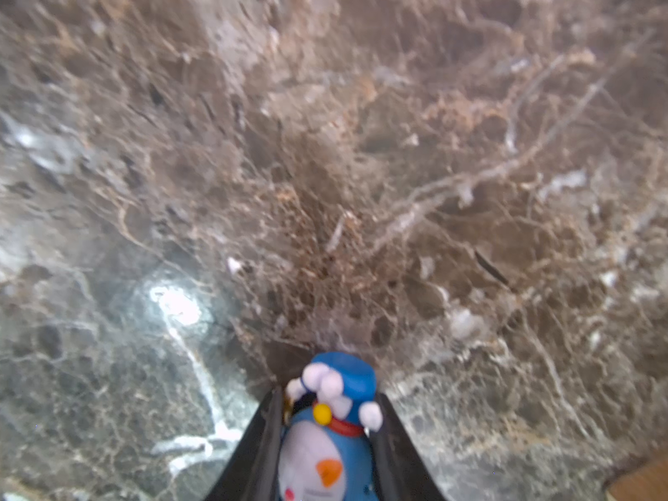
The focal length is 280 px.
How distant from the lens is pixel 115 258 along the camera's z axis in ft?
0.261

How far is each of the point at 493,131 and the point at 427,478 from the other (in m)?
0.085

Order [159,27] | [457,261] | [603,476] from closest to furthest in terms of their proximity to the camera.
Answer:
[159,27], [457,261], [603,476]

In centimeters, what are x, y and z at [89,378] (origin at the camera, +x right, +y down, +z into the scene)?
(-7.8, 3.8, 8.8)

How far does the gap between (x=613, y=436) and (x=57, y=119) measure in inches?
8.48

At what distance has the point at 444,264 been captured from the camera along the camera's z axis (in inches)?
3.56

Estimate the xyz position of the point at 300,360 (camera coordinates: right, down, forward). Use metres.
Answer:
(-0.011, 0.035, 0.094)

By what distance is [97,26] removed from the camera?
0.066 meters

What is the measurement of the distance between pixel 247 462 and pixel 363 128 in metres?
0.084

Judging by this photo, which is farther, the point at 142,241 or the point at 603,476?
the point at 603,476

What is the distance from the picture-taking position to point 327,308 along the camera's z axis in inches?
3.55

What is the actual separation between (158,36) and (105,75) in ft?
0.053

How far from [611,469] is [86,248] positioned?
212mm

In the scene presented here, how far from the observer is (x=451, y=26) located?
74 millimetres

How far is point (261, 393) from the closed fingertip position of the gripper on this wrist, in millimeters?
23

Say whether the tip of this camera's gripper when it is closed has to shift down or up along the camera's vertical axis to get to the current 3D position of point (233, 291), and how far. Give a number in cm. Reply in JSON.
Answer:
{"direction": "up", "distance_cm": 3.8}

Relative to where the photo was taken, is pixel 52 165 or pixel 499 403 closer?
pixel 52 165

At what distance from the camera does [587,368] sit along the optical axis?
0.350 feet

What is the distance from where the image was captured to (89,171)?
0.073m

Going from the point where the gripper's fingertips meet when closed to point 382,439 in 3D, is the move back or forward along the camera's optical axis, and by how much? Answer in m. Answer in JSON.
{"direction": "back", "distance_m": 0.022}

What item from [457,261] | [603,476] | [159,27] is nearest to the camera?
[159,27]

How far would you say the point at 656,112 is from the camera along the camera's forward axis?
8.5 cm

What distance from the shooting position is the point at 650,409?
11.5 cm

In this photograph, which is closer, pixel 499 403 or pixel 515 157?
pixel 515 157

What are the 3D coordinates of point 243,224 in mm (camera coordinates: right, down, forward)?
(-26, -7, 81)

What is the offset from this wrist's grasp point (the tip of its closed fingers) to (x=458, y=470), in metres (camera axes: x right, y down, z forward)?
(0.052, 0.032, 0.018)

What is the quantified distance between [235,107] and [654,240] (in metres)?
0.138
